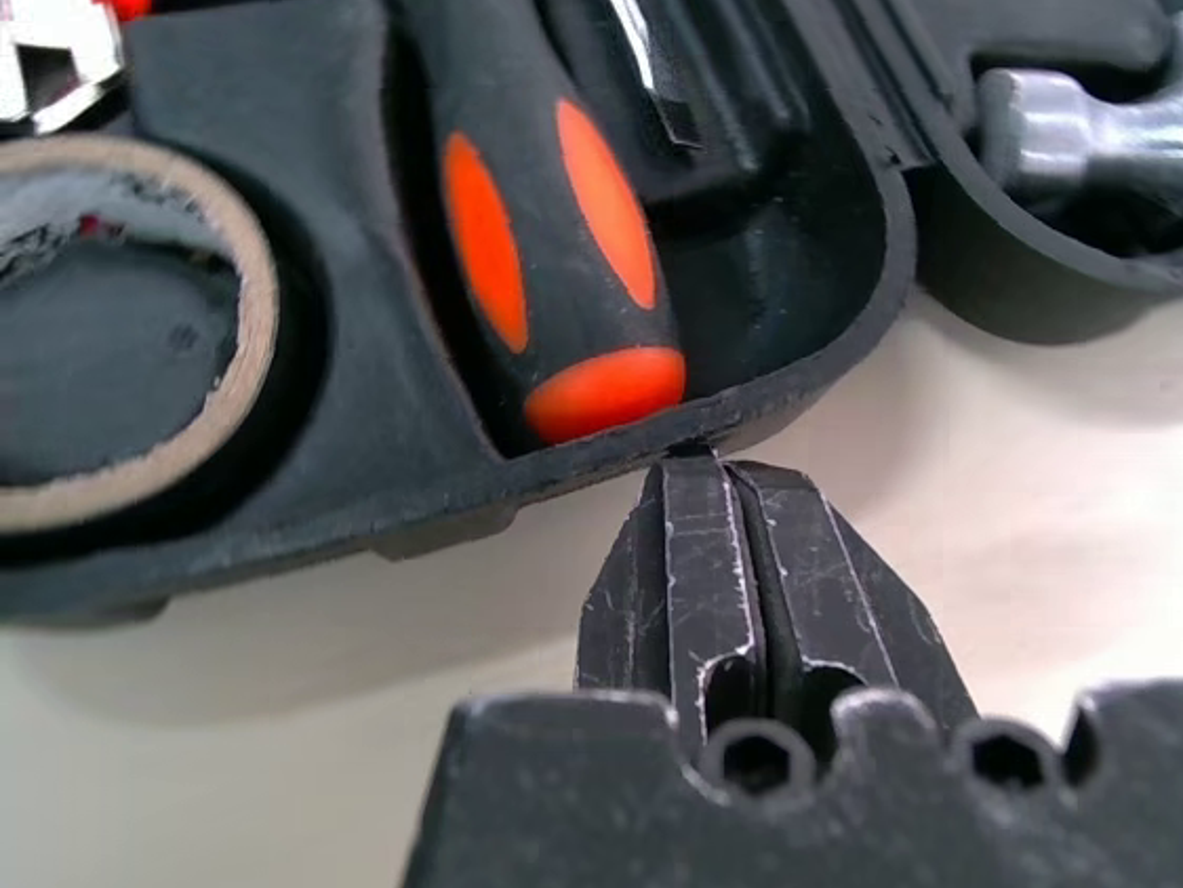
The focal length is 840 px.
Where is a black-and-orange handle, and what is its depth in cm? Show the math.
Location: (558, 264)
Edges: (446, 205), (614, 156)
Apparent size = √((614 − 446)² + (205 − 156)²) = 175 px
Real size ≈ 2.5 cm
Depth = focal length × real size ÷ apparent size = 840 × 2.5 ÷ 175 = 12.0 cm
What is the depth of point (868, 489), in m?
0.133
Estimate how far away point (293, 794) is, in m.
0.108
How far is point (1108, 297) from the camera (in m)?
0.134
